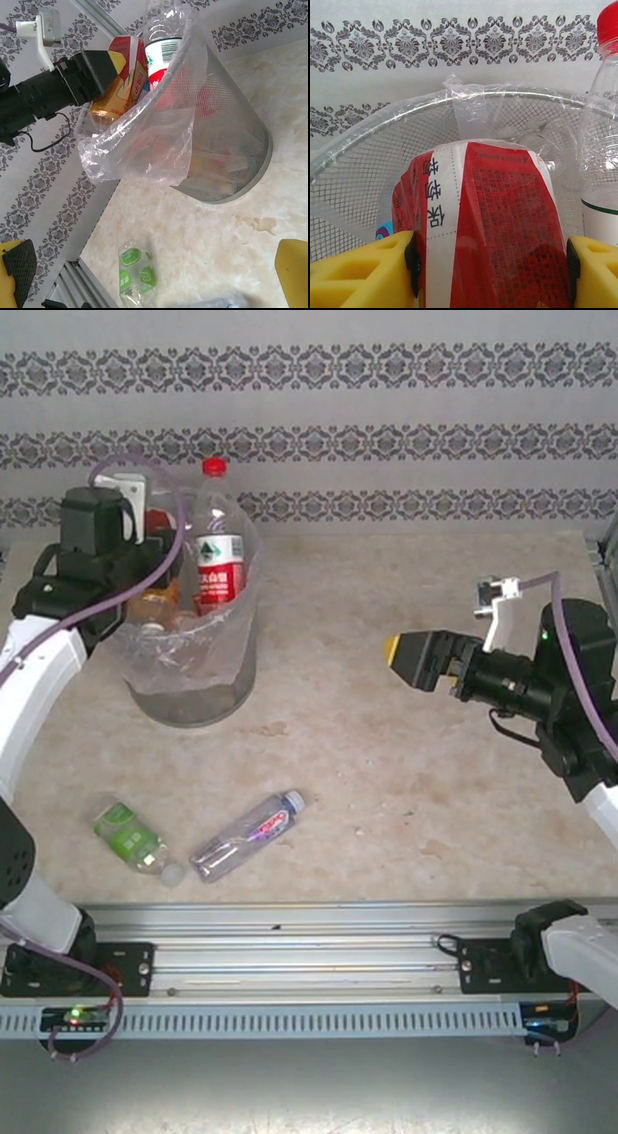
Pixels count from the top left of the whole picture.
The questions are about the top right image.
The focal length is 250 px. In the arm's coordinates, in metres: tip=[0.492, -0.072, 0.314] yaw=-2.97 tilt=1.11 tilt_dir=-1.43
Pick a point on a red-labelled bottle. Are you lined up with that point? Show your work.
Red-labelled bottle: at (496, 218)
Spot straight below the gripper: (493, 248)
Gap right in the image ≈ -0.001 m
Gap up in the image ≈ 0.005 m
Image right, in the arm's axes = (cos(yaw), sin(yaw)) = (cos(-2.97), sin(-2.97)) = (-0.985, -0.171)
Image up, in the arm's axes = (-sin(yaw), cos(yaw)) = (0.171, -0.985)
Move = gap right × image right + gap up × image up = -0.001 × (-0.985, -0.171) + 0.005 × (0.171, -0.985) = (0.002, -0.005) m
Target = tip + move = (0.492, -0.072) + (0.002, -0.005) = (0.494, -0.077) m
Distance to move = √(0.002² + (-0.005)²) = 0.005 m
Lined up (within 0.02 m)? 0.005 < 0.02, so yes
